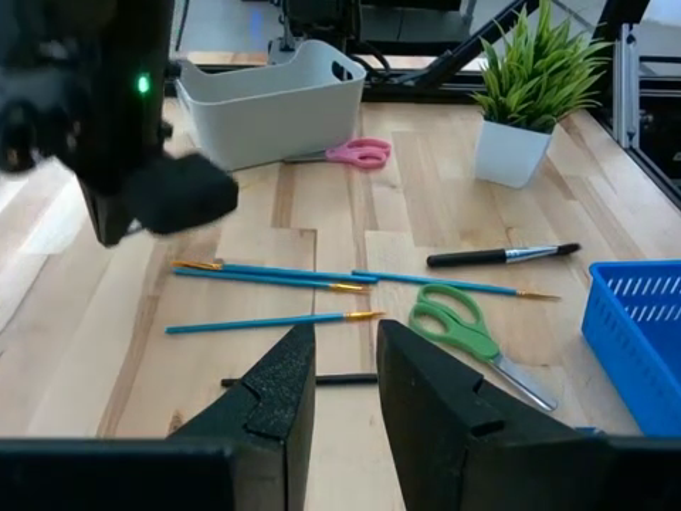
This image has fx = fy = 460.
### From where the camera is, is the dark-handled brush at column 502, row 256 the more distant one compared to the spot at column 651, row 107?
no

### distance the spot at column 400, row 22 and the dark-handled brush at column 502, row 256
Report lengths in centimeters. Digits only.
83.1

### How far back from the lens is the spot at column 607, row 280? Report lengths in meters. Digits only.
0.332

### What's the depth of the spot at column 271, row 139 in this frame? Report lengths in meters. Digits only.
0.487

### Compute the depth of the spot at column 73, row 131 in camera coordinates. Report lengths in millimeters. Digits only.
247

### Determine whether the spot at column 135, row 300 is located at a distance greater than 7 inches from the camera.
yes

